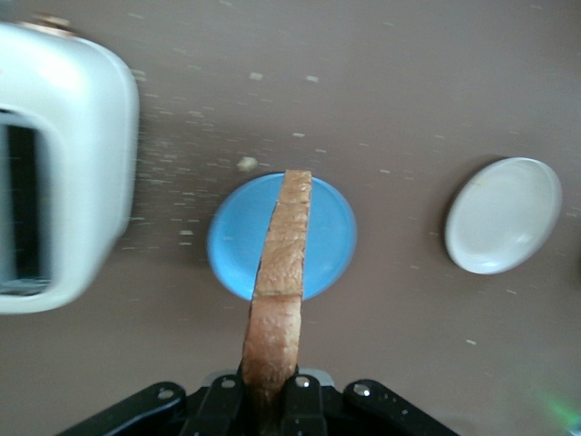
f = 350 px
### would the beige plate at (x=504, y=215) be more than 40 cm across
No.

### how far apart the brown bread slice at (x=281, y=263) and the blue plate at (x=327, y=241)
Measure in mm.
Approx. 369 mm.

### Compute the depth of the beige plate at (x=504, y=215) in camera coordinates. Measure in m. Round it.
Approx. 0.57 m.

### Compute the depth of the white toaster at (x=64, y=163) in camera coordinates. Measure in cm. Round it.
Approx. 25 cm.

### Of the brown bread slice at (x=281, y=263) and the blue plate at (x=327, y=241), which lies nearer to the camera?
The brown bread slice.

